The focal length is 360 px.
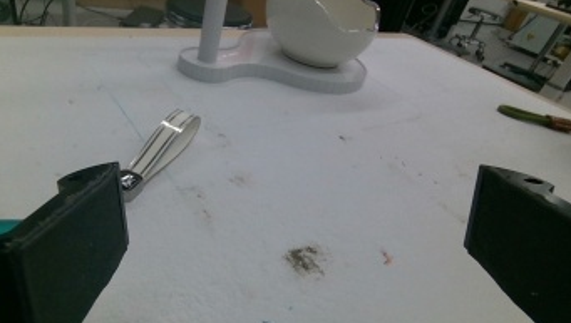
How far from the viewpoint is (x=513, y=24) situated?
13.941 feet

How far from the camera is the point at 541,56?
3612mm

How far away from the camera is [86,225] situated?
7.1 centimetres

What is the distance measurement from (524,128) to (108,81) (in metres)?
0.509

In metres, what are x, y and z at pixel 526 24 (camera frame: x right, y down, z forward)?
(2.581, -1.479, 4.063)

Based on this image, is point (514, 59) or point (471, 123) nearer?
point (471, 123)

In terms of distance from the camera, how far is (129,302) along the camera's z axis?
0.528ft

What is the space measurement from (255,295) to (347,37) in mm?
304

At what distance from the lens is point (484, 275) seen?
0.241 metres

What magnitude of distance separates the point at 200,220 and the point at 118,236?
0.423ft

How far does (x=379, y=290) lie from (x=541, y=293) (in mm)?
138

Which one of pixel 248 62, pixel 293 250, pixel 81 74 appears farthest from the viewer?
pixel 248 62

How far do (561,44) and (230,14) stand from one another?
369.1 centimetres

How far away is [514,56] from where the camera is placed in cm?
396.2

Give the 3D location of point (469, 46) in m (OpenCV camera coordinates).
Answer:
(1.876, -1.185, 3.837)

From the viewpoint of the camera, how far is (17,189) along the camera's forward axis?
0.192 meters

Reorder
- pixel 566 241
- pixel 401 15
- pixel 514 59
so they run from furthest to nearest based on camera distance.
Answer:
pixel 514 59
pixel 401 15
pixel 566 241

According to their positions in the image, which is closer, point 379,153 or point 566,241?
point 566,241

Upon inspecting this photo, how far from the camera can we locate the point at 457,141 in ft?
1.326

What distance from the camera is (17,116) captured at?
0.242m

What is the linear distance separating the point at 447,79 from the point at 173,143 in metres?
0.497

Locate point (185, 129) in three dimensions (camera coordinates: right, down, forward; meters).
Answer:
(-0.071, -0.023, 0.252)

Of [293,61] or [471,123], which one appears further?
[471,123]
